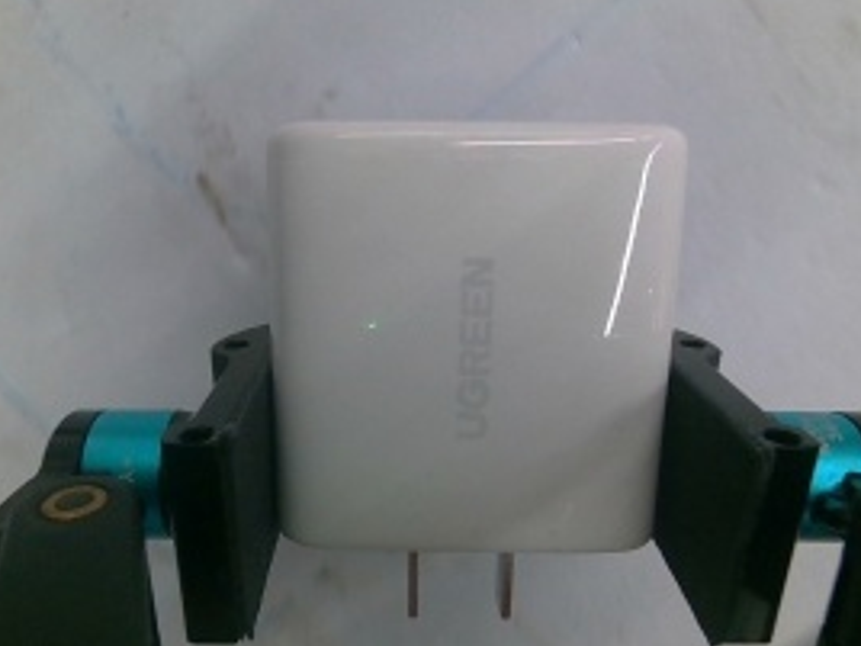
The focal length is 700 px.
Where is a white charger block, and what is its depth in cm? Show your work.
Pixel: (477, 261)
Edge pixels: (478, 123), (478, 547)
Size in pixels = 547 - 123 = 424 px
Actual size ≈ 5.3 cm
Depth = focal length * actual size / size in pixels = 700 * 5.3 / 424 = 8.8 cm
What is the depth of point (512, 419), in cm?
8.7
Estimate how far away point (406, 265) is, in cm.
8.3
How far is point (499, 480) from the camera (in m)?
0.090
